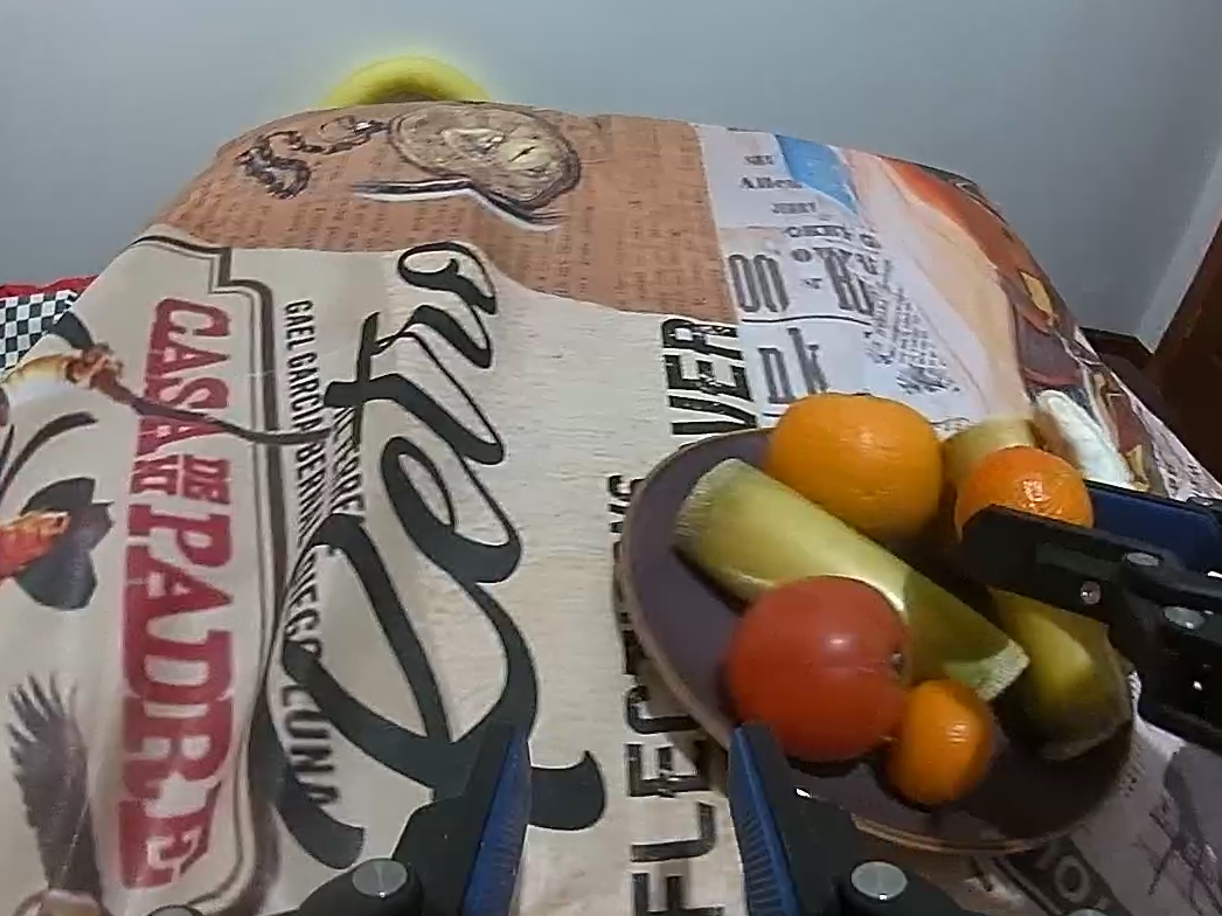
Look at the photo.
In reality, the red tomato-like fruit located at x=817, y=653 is 1.8 inches wide.
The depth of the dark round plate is 7.1 inches.
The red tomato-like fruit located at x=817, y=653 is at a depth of 6.4 inches.
